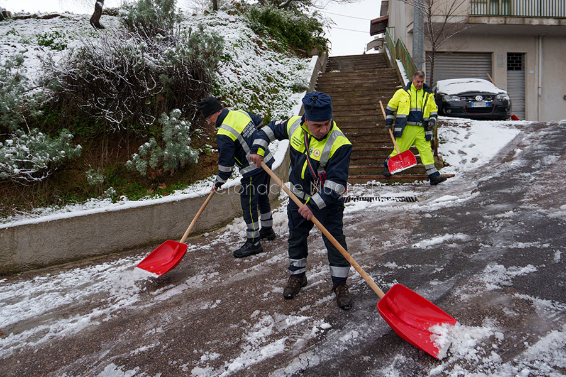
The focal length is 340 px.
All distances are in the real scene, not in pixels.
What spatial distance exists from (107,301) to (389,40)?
44.2 feet

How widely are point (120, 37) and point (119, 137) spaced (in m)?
2.33

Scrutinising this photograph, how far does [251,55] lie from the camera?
31.3ft

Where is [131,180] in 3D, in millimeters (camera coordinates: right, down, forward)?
(-2267, -127, 5133)

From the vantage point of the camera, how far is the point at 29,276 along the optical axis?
156 inches

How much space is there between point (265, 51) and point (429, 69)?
26.6 feet

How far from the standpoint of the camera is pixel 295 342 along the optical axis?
7.74ft

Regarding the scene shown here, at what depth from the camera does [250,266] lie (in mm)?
3707

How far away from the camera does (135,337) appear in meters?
2.62

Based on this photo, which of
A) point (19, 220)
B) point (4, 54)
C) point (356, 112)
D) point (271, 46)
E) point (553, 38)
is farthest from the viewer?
point (553, 38)

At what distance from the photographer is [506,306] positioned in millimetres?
2541

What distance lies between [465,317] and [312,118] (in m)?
1.81

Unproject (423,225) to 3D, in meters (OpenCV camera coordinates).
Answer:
(1.77, 0.47, 4.33)

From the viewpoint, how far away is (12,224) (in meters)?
3.99

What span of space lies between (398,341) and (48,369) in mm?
2403

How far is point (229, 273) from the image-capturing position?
3.60m

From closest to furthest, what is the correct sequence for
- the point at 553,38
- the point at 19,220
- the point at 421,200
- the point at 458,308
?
the point at 458,308 → the point at 19,220 → the point at 421,200 → the point at 553,38

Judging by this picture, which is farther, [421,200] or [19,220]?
[421,200]

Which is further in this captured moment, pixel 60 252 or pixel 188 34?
pixel 188 34

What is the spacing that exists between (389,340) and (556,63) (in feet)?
60.7

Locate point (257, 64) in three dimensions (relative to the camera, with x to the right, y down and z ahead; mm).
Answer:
(-683, -3330, 9219)

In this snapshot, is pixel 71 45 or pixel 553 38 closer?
pixel 71 45

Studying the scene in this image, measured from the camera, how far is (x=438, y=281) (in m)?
2.98
